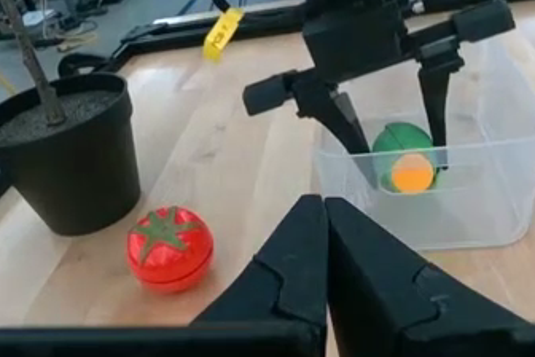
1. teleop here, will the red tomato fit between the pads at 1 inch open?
no
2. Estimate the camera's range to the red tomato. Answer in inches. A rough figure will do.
13 inches
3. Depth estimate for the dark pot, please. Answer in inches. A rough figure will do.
15 inches
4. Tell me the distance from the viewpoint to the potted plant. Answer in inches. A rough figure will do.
14 inches
